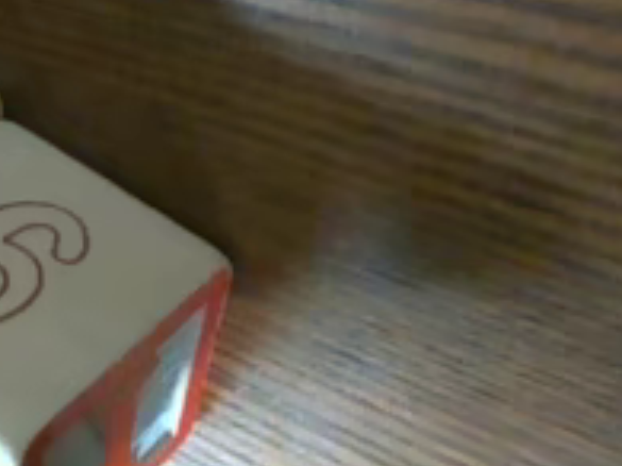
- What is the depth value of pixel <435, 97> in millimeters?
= 81
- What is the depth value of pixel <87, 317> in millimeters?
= 89
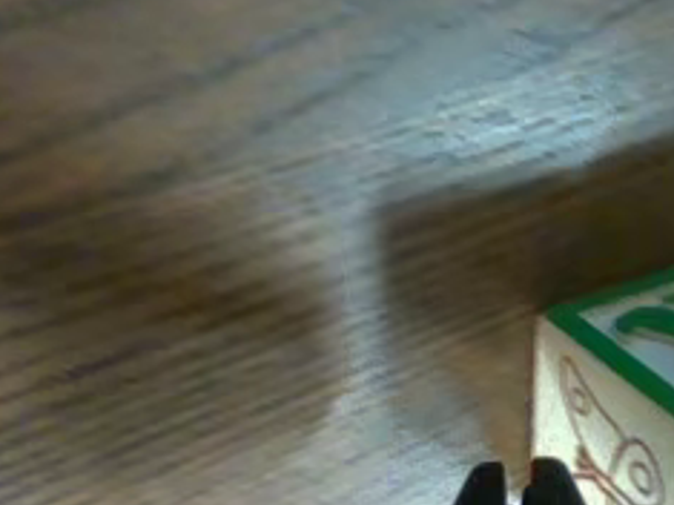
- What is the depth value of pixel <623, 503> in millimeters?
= 101
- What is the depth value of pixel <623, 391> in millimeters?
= 99
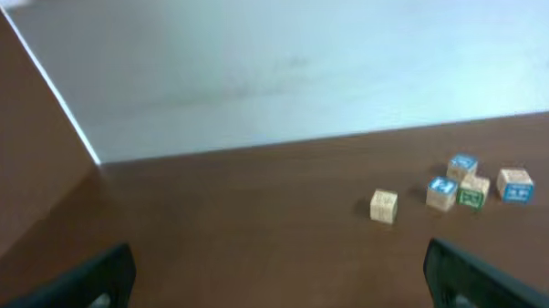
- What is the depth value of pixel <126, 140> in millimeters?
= 710
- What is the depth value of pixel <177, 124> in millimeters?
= 671
